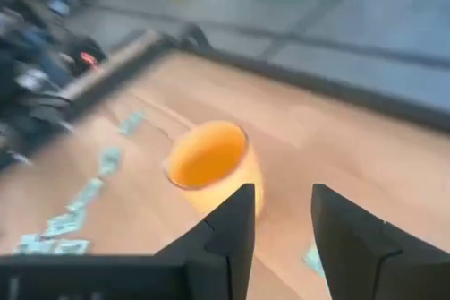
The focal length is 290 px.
Measured only along the gripper's pointing direction, how far away from the fingertips is the orange mug? Answer in a sentence. -> The forward offset of the orange mug from the gripper's fingertips along the approach axis is 20.4 centimeters.
Looking at the gripper, is the orange mug off to its left or its right? Answer in a sentence. -> Aligning the TCP with the orange mug requires a shift to the left.
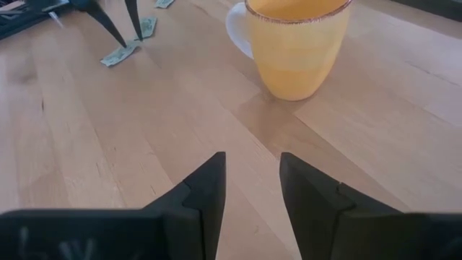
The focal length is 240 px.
Measured only along the gripper's pointing direction, how far away from the fingertips is the mug? Answer in a sentence. -> The forward offset of the mug from the gripper's fingertips along the approach axis is 9.6 centimeters.
Looking at the gripper, is the mug off to its left or its right? Answer in a sentence. -> Aligning the TCP with the mug requires a shift to the right.
